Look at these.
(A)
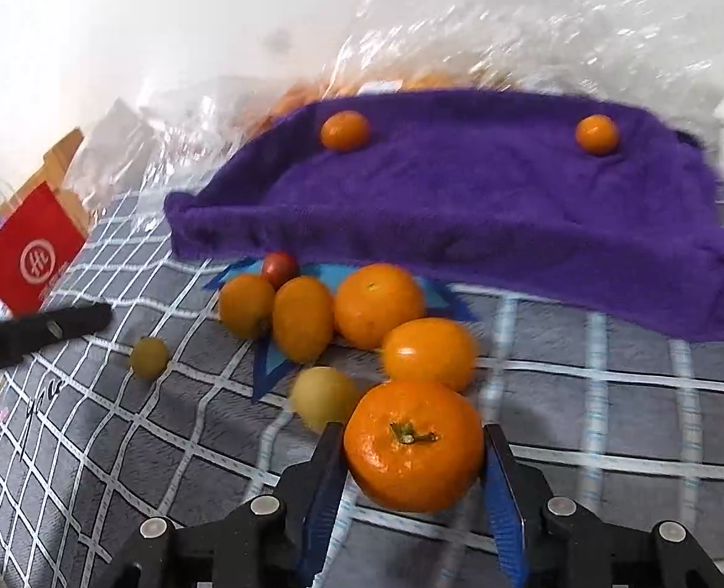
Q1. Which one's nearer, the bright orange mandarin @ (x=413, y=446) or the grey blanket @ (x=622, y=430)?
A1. The bright orange mandarin sits closer.

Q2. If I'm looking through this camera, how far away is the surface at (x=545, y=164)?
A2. Looks like 24.2 cm.

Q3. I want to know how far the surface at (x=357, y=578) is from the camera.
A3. It's roughly 10.2 cm from the lens.

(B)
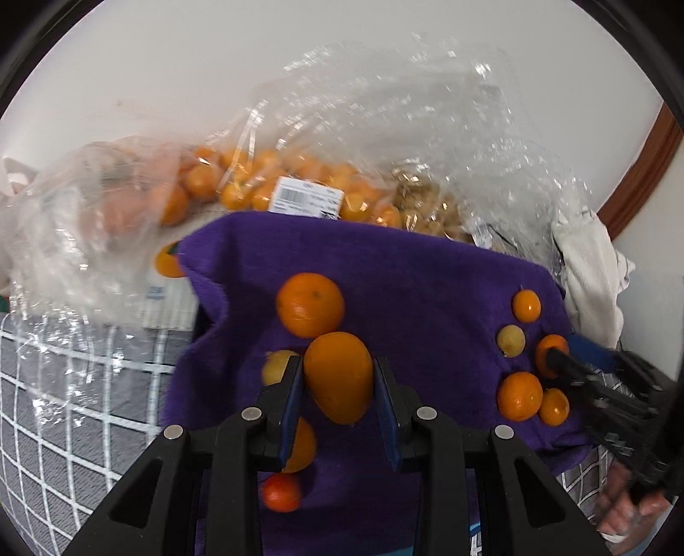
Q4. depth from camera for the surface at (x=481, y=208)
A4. The surface at (x=481, y=208) sits about 22.7 cm away.

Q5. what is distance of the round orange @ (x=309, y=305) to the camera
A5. Close to 15.0 cm.

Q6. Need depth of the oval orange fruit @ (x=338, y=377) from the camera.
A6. Close to 10.4 cm.

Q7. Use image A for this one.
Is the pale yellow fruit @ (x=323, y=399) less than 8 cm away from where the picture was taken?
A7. no

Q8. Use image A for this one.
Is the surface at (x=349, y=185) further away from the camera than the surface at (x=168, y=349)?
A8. yes

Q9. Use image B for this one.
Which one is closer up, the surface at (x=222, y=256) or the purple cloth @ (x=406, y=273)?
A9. That would be the surface at (x=222, y=256).

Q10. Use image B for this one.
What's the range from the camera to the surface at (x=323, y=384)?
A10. About 10.5 cm from the camera.

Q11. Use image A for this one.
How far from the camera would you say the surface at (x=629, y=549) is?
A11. About 4.9 cm from the camera.

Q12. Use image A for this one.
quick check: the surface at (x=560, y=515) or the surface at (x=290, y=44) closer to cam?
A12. The surface at (x=560, y=515) sits closer.

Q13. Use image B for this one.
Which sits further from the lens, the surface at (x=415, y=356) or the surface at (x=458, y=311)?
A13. The surface at (x=458, y=311) is more distant.

